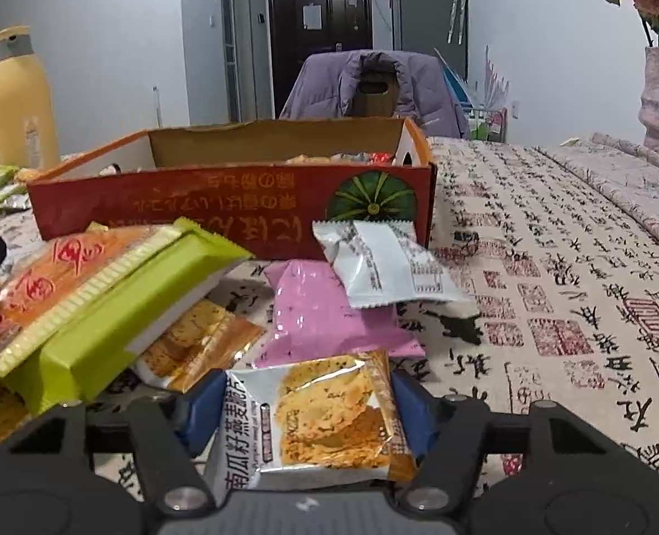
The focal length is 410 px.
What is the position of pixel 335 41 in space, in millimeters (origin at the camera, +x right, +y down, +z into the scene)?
(94, -2539, 4165)

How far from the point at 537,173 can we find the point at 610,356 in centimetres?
39.2

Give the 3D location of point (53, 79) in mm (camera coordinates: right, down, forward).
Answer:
(-2171, -1532, 2507)

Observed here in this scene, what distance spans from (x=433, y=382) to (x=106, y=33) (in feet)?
10.656

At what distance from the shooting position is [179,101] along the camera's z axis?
2581 mm

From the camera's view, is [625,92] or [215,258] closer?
[215,258]

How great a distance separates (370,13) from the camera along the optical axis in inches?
156.42

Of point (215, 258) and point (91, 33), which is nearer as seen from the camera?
point (215, 258)

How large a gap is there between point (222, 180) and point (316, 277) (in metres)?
0.096

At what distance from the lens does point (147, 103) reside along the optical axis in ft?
8.501

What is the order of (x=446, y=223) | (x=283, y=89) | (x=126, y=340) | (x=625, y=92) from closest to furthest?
(x=126, y=340) < (x=446, y=223) < (x=625, y=92) < (x=283, y=89)

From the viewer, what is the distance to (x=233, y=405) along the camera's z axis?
0.120 metres

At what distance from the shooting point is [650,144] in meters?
0.531

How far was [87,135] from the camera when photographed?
8.930ft

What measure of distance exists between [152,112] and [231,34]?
4.341ft

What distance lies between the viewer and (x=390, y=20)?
3989 mm

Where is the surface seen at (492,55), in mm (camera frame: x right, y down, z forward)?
(929, -1193, 1982)

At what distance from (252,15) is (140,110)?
1946mm

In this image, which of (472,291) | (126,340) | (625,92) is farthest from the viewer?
(625,92)

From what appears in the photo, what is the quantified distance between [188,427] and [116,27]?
3.216 meters

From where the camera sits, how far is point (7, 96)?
0.519 m

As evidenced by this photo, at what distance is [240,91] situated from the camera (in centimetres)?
361.0

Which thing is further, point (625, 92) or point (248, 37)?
point (248, 37)
